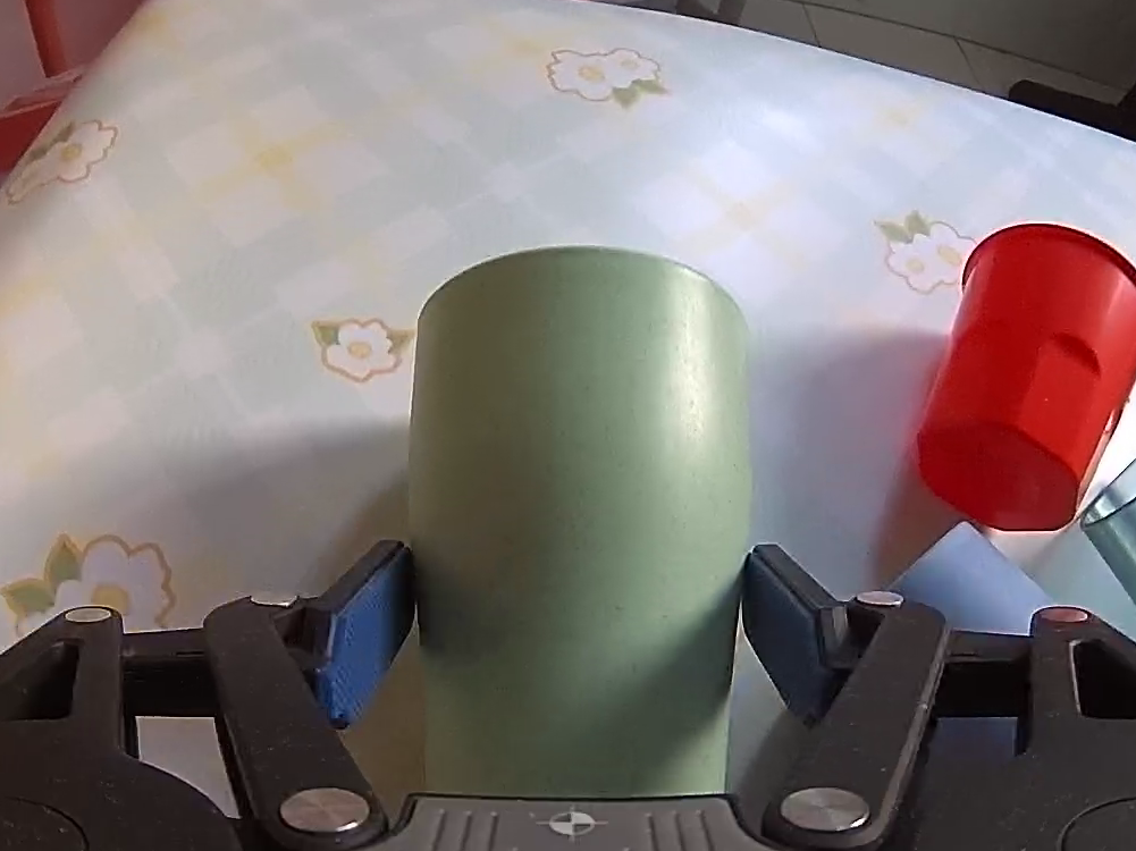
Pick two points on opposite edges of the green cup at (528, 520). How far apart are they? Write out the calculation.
Actual size ≈ 5.7 cm
Opposite edges: (409, 519), (749, 524)
Apparent size = √((749 − 409)² + (524 − 519)²) = 340 px
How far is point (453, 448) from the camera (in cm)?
13.5
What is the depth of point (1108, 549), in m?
0.199
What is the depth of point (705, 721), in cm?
12.7
